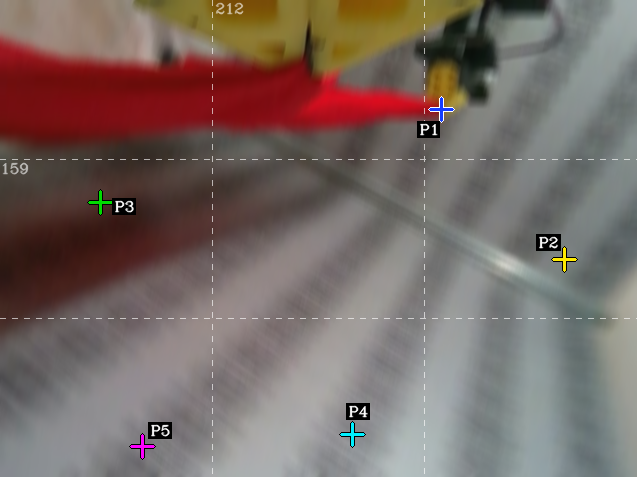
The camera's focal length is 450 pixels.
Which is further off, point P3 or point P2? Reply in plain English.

Between point P3 and point P2, the object deeper in the scene is point P2.

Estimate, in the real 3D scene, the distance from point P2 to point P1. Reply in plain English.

From point P2 to point P1 it is 48.8cm.

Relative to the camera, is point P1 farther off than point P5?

yes

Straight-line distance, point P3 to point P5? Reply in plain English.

Between point P3 and point P5, the distance is 39.2cm.

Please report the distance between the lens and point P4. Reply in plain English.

The range from the camera to point P4 is 48.0cm.

